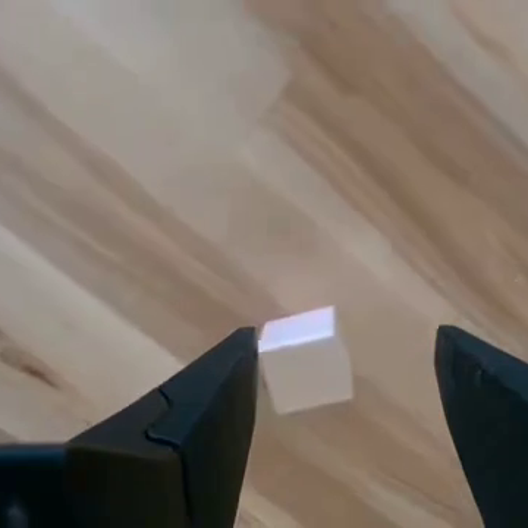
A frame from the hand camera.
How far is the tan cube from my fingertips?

approx. 7.3 centimetres

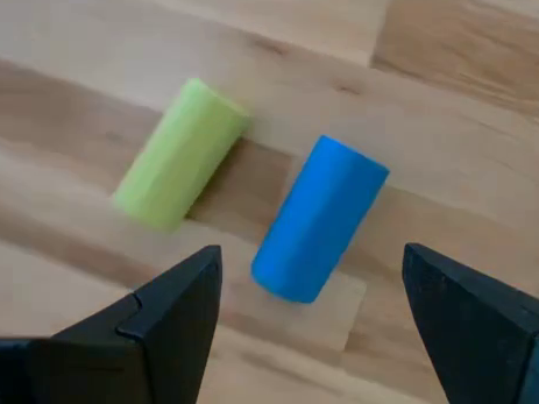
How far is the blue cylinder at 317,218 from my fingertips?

approx. 3.6 centimetres

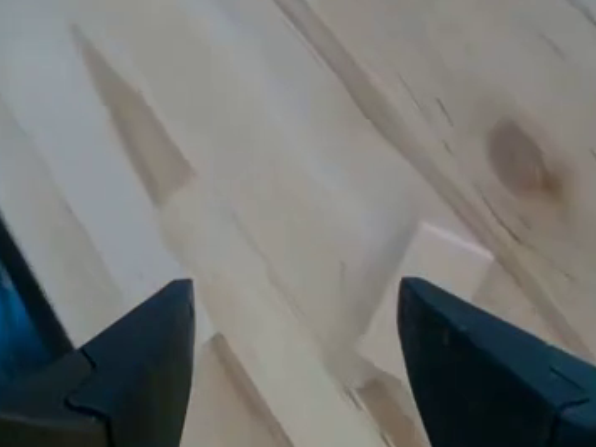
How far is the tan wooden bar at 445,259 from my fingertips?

approx. 11.4 centimetres

